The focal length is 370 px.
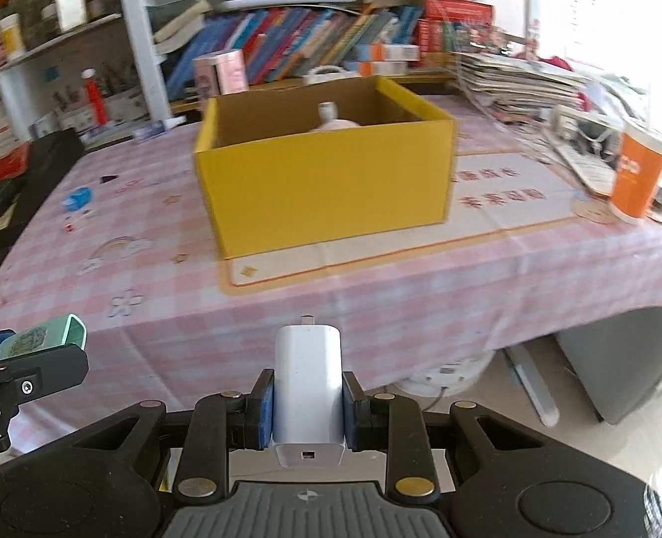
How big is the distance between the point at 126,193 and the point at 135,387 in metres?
0.304

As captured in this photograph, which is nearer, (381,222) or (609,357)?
(381,222)

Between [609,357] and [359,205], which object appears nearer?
[359,205]

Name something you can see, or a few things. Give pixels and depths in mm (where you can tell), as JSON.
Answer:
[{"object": "orange cup", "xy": [637, 175]}, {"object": "open yellow cardboard box", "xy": [329, 185], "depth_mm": 329}, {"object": "white plug charger", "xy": [309, 388], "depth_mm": 115}]

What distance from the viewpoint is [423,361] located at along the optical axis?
424mm

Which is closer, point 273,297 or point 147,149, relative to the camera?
point 273,297

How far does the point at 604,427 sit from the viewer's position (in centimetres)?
84.6

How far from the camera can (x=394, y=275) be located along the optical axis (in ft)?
1.092

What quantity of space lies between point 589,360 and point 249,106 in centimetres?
112.2

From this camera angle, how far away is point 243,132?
1.566 feet

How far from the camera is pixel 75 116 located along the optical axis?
759mm

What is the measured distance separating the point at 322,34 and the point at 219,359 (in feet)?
2.495

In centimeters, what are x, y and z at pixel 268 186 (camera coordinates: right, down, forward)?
(-5.4, -7.3, 31.7)

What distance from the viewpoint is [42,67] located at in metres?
0.727

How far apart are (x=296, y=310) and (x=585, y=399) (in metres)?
1.116

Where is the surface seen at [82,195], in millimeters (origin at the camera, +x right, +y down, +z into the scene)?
(-388, -124, 482)

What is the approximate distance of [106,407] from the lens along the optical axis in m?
0.364

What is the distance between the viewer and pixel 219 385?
14.78 inches
